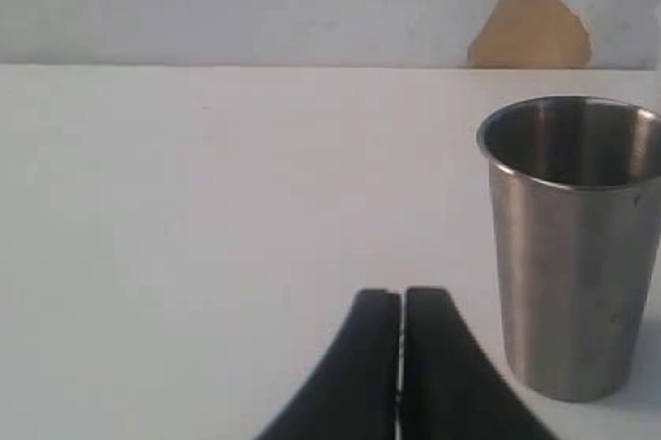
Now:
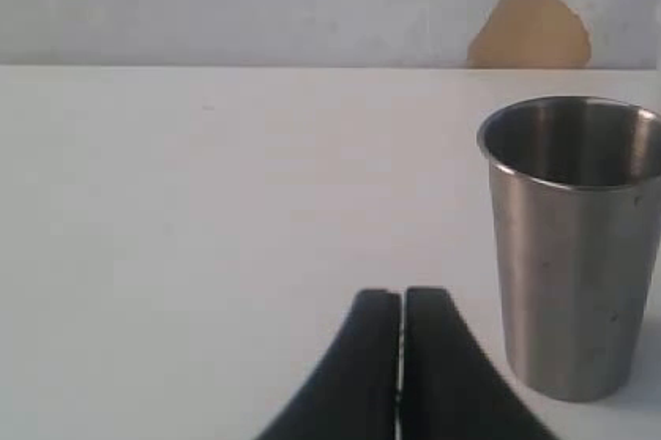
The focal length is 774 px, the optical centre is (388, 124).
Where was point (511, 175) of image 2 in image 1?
[511, 175]
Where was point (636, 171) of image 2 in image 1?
[636, 171]
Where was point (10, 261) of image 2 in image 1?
[8, 261]
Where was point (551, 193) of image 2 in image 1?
[550, 193]
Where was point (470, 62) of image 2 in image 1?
[470, 62]
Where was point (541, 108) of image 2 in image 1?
[541, 107]
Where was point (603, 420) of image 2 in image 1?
[602, 420]
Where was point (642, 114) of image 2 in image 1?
[642, 114]
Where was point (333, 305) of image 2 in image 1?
[332, 305]
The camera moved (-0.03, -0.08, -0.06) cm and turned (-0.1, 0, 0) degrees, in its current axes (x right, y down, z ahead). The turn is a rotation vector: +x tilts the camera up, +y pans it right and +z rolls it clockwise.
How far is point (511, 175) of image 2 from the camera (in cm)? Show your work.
Match in image 1: (511, 175)
Lens distortion: small
Without the rotation = (511, 175) rotated by (0.1, 0, 0) degrees = (511, 174)
Disparity in y = 174 - 175 = -1 px, too small to triangulate
Estimated depth ≈ 30.6 cm
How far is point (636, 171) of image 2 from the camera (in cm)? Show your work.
Match in image 1: (636, 171)
Lens distortion: small
Without the rotation = (636, 171) rotated by (0.1, 0, 0) degrees = (636, 170)
Disparity in y = 170 - 171 = -1 px, too small to triangulate
Estimated depth ≈ 34.8 cm
